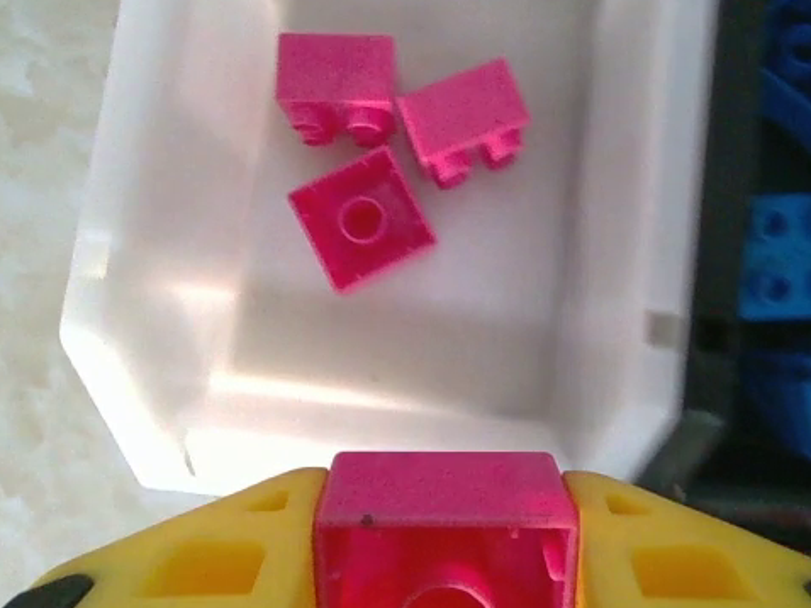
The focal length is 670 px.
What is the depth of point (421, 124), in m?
0.18
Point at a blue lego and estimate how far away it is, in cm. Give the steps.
Pixel: (799, 275)
Edges: (800, 194), (800, 318)
Apparent span = 318 - 194 = 124 px
Physical span ~ 3.2 cm
Distance from the camera = focal length * physical span / apparent span = 670 * 3.2 / 124 = 17.3 cm
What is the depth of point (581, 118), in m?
0.21
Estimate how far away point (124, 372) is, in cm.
14.0
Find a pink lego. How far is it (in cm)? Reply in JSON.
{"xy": [445, 549], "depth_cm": 7.4}
